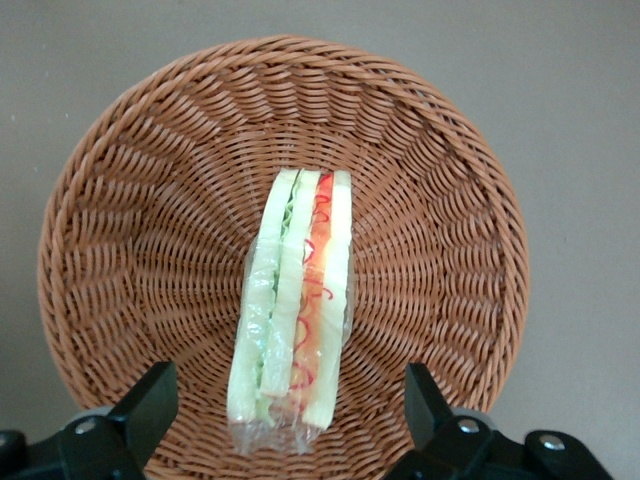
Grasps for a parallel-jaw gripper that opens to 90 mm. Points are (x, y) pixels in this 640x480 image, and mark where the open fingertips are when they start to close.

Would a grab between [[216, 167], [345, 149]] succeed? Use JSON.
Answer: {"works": false, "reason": "slips"}

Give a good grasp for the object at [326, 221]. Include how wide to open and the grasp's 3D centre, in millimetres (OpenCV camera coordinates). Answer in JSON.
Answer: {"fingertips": [[220, 333], [358, 345]], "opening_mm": 66, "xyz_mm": [-16, 45, 185]}

